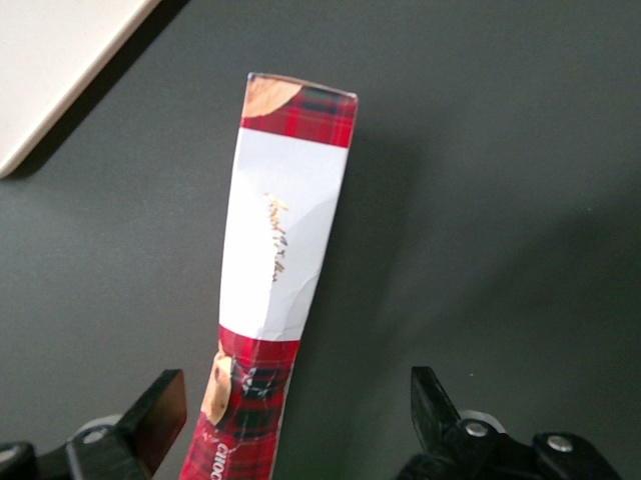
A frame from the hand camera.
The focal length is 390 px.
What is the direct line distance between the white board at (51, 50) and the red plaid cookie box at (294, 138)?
It comes to 162 mm.
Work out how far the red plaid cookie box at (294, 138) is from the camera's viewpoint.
It's 144 mm away.
